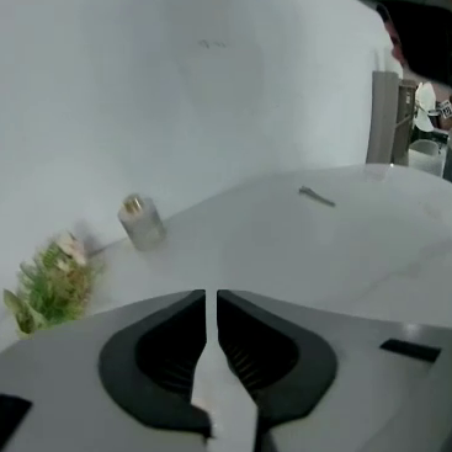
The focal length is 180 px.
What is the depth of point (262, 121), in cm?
42.5
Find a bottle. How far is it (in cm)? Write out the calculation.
Pixel: (141, 219)
Edges: (128, 195), (154, 246)
Span in the image = √((154 - 128)² + (246 - 195)²) = 57 px
Actual span ≈ 9.9 cm
Distance = focal length · actual span / span in the image = 180 · 9.9 / 57 = 31.3 cm
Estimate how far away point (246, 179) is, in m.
0.46
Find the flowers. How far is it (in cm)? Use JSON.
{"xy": [51, 283], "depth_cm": 19.4}
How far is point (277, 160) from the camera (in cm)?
49.5
